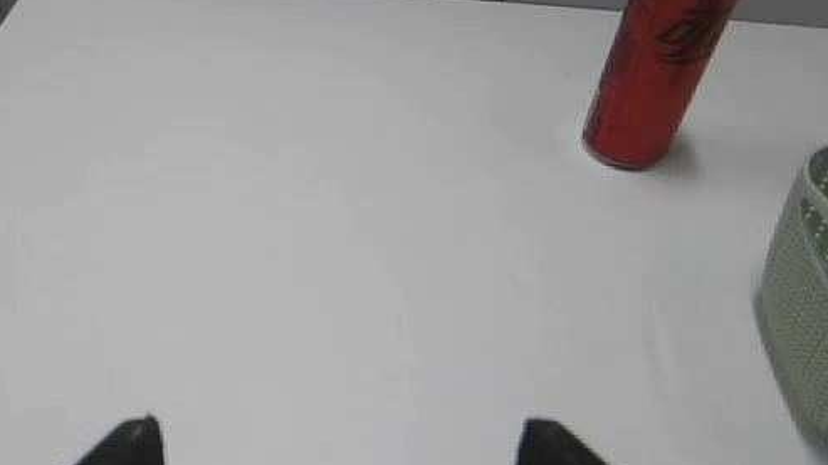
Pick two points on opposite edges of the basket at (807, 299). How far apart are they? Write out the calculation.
Actual span ≈ 12.9 cm
Edge pixels: (807, 161), (807, 423)
Apparent span = 423 − 161 = 262 px
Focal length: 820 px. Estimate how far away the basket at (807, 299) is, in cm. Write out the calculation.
Depth = focal length × actual span / apparent span = 820 × 12.9 / 262 = 40.4 cm
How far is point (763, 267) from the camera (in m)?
0.49
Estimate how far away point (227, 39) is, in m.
0.64
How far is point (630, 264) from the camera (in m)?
0.49
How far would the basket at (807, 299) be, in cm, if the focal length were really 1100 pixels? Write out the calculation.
Depth = focal length × actual span / apparent span = 1100 × 12.9 / 262 = 54.2 cm
